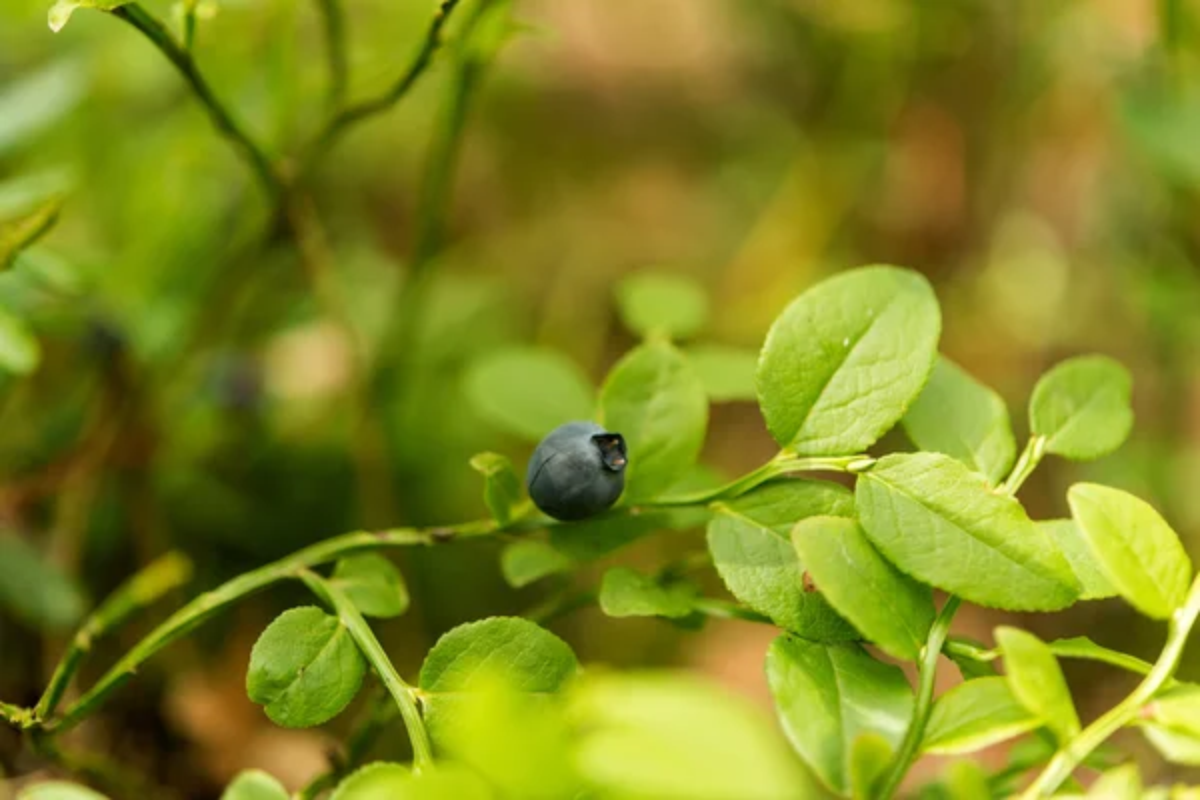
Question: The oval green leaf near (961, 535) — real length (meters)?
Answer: 0.017 m or so.

